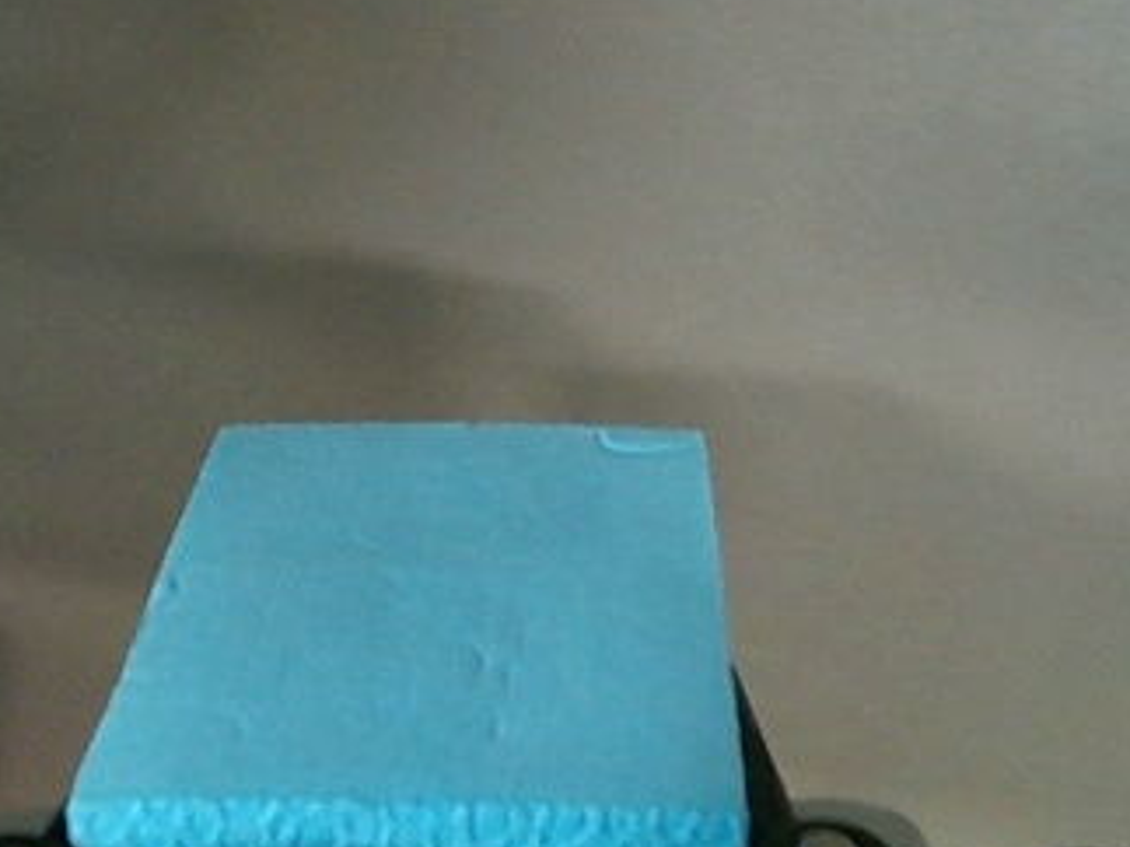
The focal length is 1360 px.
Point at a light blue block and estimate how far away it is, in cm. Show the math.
Position in the image: (407, 803)
Edge pixels: (96, 741), (736, 741)
Span in pixels = 736 − 96 = 640 px
Real span ≈ 5.6 cm
Depth = focal length × real span ÷ span in pixels = 1360 × 5.6 ÷ 640 = 11.9 cm
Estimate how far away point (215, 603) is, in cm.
13.3
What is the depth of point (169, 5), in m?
0.227
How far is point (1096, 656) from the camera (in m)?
0.242
